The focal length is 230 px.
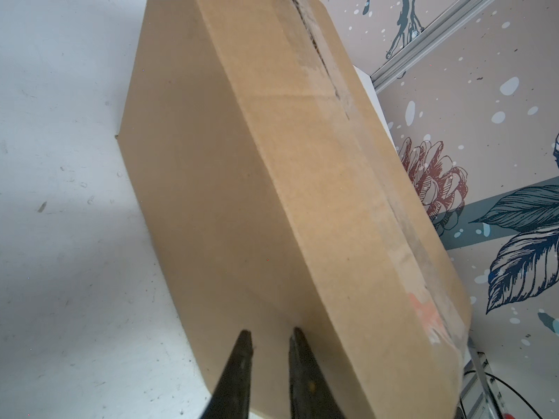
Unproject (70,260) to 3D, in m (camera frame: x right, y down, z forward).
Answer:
(-0.153, 0.035, 0.166)

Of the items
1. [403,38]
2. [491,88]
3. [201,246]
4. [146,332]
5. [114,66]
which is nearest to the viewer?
[201,246]

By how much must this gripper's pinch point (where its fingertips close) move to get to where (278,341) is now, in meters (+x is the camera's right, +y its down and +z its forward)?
(0.004, 0.006, 0.012)

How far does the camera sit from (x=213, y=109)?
10.1cm

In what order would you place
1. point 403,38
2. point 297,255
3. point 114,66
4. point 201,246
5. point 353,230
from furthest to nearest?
point 403,38 > point 114,66 > point 201,246 > point 353,230 > point 297,255

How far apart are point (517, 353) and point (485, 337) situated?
5.0 centimetres

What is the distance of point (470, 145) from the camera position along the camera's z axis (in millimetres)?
577

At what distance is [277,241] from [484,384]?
2.174ft

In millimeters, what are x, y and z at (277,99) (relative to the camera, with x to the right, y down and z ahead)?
(-1, -46, 103)

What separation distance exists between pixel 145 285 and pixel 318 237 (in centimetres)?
16.7

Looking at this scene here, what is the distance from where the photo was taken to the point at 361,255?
10.5cm

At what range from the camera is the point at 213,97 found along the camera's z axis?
0.099 m

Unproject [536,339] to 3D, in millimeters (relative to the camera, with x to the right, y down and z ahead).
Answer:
(508, 240, 493)

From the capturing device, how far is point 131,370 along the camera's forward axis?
0.557 feet

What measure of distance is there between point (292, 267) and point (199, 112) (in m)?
0.079

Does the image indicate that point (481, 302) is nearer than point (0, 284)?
No

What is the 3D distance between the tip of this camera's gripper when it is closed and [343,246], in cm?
4.7

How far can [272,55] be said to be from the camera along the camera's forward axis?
0.111 metres

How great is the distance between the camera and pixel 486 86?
556mm

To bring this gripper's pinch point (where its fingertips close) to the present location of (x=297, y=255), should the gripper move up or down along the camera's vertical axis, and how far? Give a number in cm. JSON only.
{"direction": "up", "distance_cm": 3.3}

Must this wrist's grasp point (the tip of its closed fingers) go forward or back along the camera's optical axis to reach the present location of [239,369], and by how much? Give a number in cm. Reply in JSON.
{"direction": "back", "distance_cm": 2.3}

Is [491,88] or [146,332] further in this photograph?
[491,88]

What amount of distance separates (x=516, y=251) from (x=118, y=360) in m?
0.704

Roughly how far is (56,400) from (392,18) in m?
0.840

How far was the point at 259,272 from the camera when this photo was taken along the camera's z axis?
10.5cm

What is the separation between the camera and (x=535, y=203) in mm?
493

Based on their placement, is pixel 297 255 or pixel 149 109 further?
pixel 149 109
